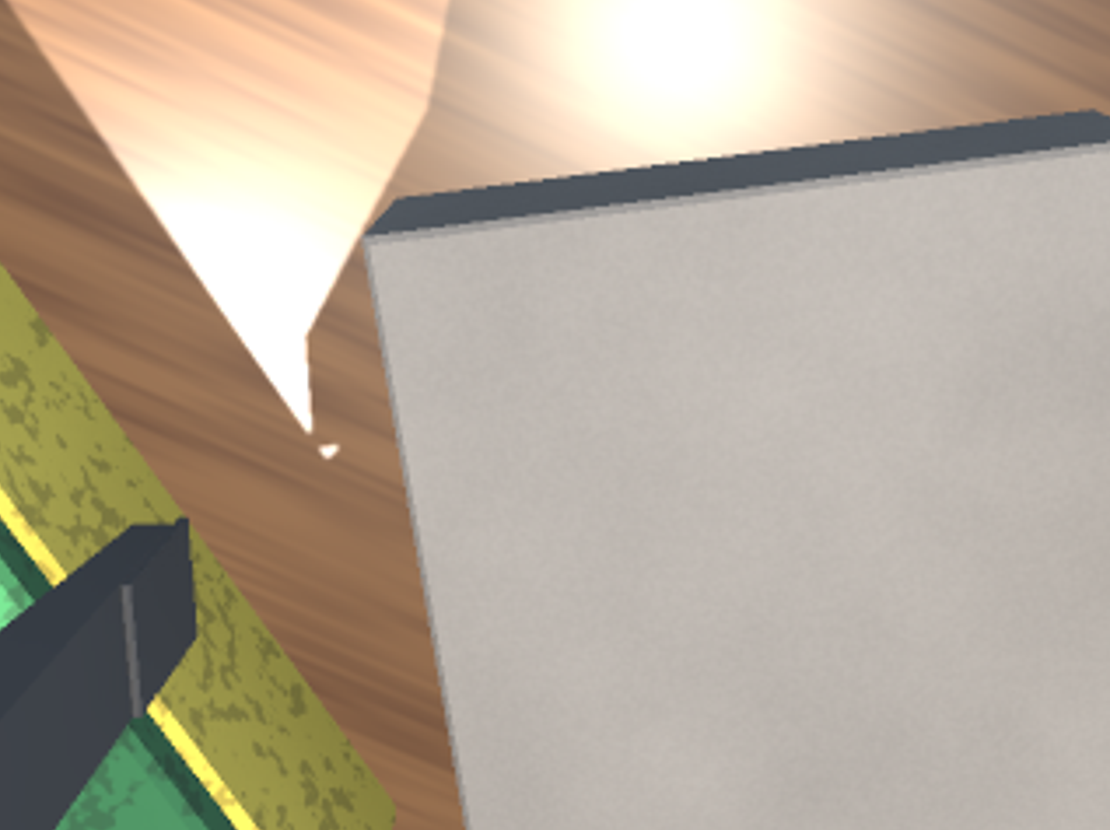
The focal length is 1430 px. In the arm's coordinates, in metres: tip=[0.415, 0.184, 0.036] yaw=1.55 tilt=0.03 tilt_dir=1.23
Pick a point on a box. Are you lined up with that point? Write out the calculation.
Box: at (814, 649)
Going straight down, the gripper lands at: (686, 548)
Offset right in the image ≈ 0.014 m
Offset up in the image ≈ -0.012 m
Image right, in the arm's axes = (cos(yaw), sin(yaw)) = (cos(1.55), sin(1.55)) = (0.021, 1.000)
Image up, in the arm's axes = (-sin(yaw), cos(yaw)) = (-1.000, 0.021)
Move = offset right × image right + offset up × image up = 0.014 × (0.021, 1.000) + (-0.012) × (-1.000, 0.021) = (0.012, 0.014) m
New position = tip + move = (0.415, 0.184) + (0.012, 0.014) = (0.427, 0.198) m
Distance to move = √(0.012² + 0.014²) = 0.018 m
Lined up (within 0.02 m)? 0.018 < 0.02, so yes
